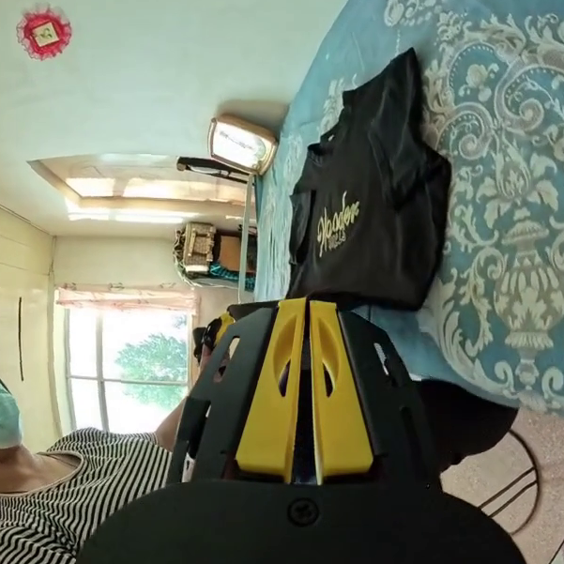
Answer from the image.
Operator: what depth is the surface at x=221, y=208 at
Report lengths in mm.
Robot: approximately 2026 millimetres
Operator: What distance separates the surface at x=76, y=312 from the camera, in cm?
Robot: approximately 254.3 centimetres
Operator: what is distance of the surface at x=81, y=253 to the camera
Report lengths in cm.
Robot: approximately 243.4 centimetres
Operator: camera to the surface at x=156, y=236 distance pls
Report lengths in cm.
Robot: approximately 261.9 centimetres
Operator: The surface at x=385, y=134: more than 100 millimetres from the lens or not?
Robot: yes
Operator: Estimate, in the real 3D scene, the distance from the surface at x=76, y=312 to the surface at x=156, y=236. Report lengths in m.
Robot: approximately 1.336 metres
